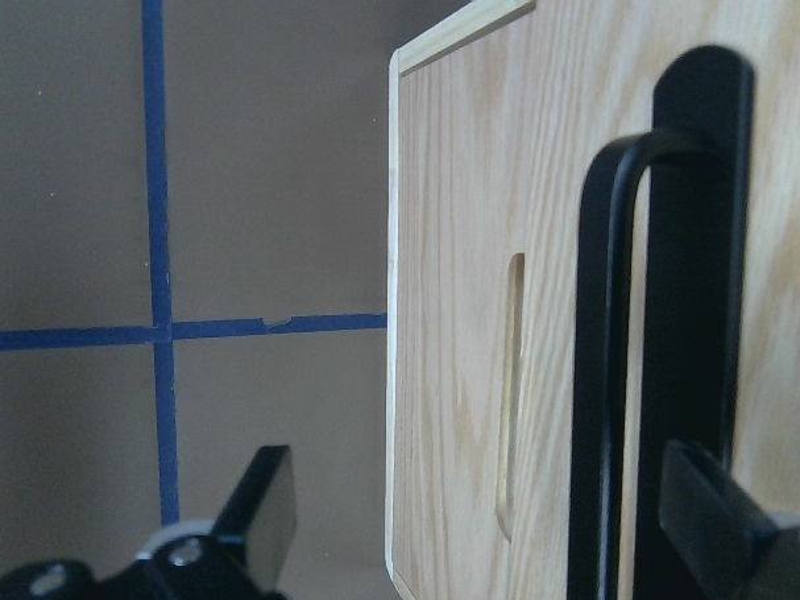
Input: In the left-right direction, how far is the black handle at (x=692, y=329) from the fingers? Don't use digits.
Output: Six centimetres to the right.
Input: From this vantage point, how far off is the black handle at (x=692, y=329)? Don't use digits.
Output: Seventeen centimetres.
